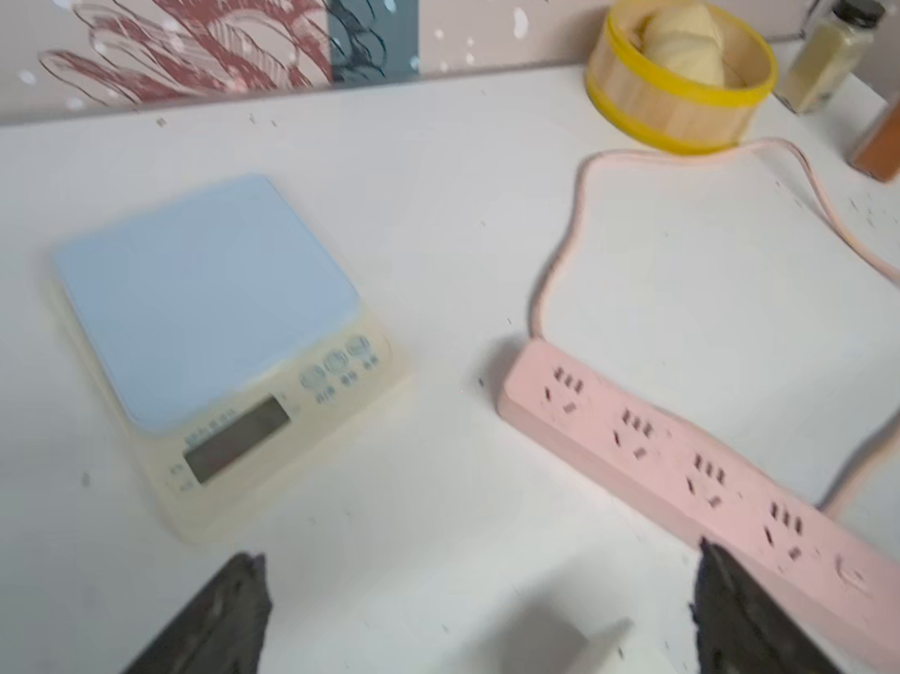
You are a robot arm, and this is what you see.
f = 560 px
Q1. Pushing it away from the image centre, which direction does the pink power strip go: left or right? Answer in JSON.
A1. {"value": "right"}

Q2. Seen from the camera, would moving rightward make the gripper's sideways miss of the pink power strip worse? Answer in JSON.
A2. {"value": "no"}

